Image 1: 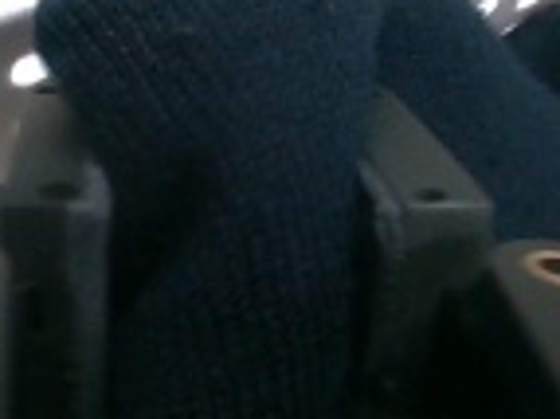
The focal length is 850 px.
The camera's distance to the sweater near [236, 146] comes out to 8.9 cm.
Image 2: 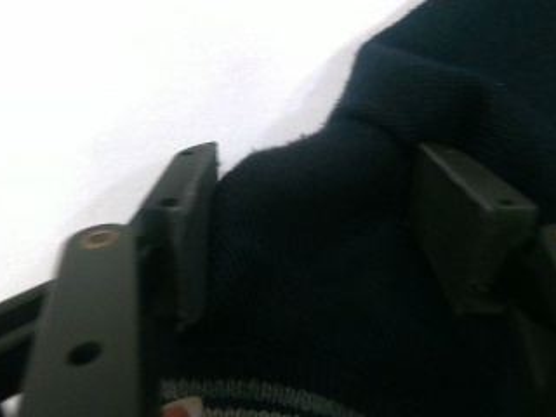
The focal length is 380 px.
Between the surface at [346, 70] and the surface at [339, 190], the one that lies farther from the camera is the surface at [346, 70].
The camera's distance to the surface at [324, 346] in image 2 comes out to 9.3 cm.
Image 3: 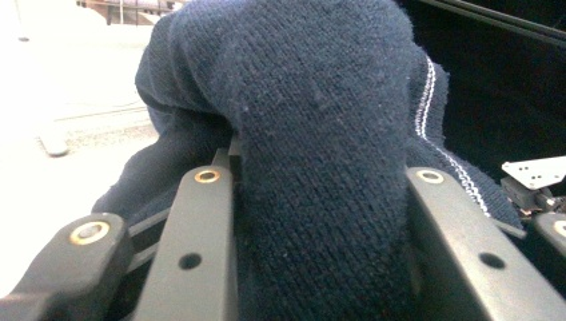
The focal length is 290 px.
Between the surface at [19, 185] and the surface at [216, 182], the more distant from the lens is the surface at [19, 185].
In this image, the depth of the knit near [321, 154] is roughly 7.2 cm.
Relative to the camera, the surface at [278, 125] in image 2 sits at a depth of 12.3 cm.
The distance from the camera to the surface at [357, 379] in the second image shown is 9.1 cm.
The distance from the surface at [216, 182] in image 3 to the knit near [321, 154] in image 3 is 2.9 cm.
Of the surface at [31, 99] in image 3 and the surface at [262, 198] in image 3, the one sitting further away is the surface at [31, 99] in image 3.
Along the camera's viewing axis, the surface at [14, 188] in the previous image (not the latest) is 11.5 cm out.
